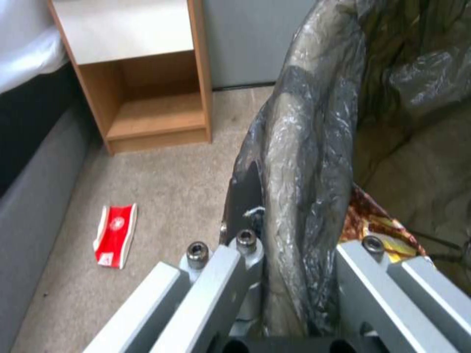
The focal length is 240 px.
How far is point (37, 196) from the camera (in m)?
0.63
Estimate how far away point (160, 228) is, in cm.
69.6
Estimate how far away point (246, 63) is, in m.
1.07
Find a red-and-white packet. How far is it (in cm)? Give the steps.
Pixel: (115, 235)
Edges: (97, 228), (132, 238)
Span in pixels = √((132 − 97)² + (238 − 228)²) = 36 px
Real span ≈ 10.5 cm
Depth = focal length × real span / span in pixels = 240 × 10.5 / 36 = 70.0 cm
